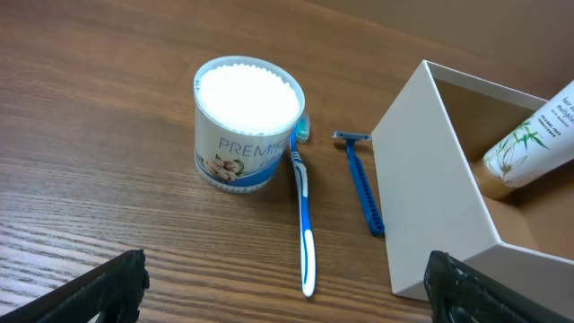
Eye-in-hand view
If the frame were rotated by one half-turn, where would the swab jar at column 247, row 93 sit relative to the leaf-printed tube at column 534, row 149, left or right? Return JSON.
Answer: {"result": "right"}
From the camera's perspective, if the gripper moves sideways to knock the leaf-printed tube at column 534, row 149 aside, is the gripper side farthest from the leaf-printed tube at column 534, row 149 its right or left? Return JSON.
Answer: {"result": "left"}
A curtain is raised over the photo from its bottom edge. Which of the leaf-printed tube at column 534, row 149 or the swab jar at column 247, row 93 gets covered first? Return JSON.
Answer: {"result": "the leaf-printed tube"}
